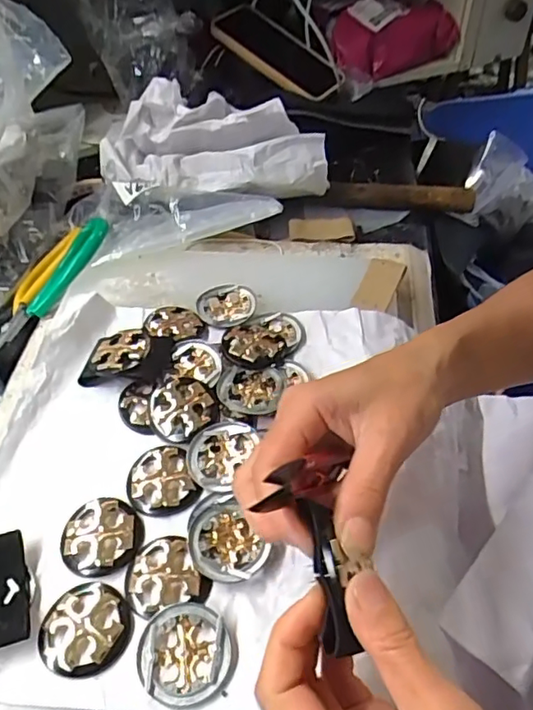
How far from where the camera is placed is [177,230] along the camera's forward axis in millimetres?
490

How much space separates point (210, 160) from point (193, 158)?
16mm

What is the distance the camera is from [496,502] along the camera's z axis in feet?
1.32

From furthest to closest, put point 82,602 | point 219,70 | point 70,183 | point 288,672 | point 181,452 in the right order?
point 219,70 → point 70,183 → point 181,452 → point 82,602 → point 288,672

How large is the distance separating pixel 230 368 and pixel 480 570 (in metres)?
0.19

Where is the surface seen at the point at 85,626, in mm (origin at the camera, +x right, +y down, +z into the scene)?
(-90, 135, 285)

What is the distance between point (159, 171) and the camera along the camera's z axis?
0.53 meters

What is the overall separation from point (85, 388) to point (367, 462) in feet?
0.74

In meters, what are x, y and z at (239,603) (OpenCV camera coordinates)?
(-0.014, 0.129, 0.295)

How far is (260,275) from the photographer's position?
1.525 ft

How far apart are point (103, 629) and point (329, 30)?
2.408 feet

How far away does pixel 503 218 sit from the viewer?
2.709 feet

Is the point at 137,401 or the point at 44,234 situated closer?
the point at 137,401

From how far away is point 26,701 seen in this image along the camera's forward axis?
10.56 inches

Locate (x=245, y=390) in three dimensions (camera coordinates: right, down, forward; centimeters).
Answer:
(-1.4, 2.3, 38.2)

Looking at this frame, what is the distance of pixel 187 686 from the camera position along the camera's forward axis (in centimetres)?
27.0

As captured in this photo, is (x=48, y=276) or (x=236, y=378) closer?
(x=236, y=378)

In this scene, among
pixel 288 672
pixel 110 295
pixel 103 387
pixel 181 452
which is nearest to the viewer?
pixel 288 672

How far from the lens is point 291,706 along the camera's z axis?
0.658 ft

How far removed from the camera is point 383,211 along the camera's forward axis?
581 mm

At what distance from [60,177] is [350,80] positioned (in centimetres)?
36.9

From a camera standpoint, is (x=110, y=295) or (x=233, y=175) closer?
(x=110, y=295)

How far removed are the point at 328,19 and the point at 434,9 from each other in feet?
0.45
